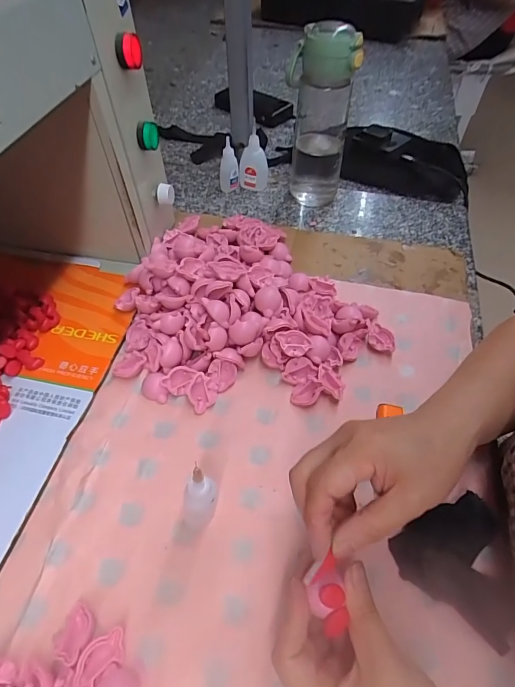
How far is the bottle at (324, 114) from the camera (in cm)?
54.5
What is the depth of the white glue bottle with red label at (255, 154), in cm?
60.6
